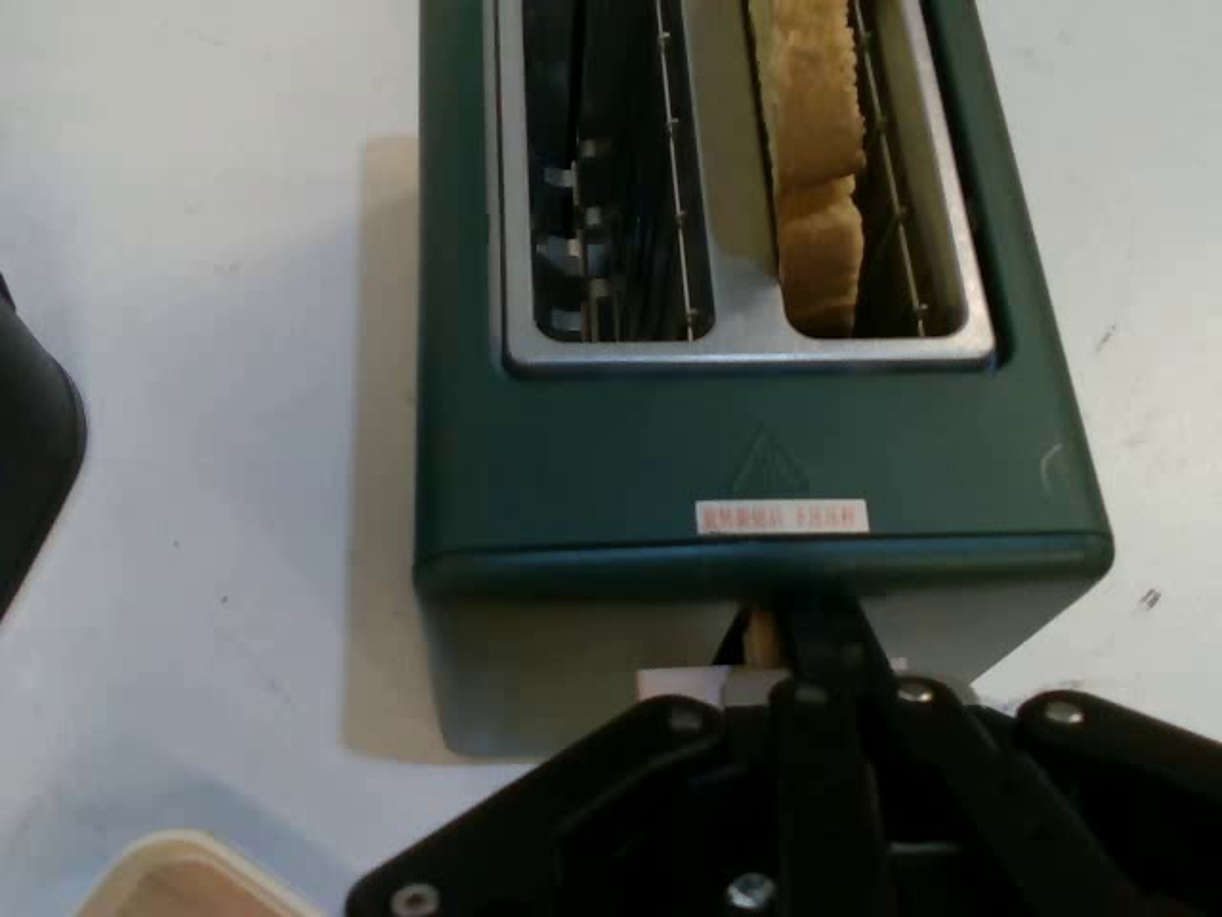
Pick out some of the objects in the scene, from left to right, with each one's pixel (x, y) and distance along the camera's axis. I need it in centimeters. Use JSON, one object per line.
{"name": "black plastic object", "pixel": [42, 423], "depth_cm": 34.6}
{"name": "green toaster", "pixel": [629, 442], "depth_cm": 20.6}
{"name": "bread slice", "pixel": [806, 63], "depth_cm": 19.4}

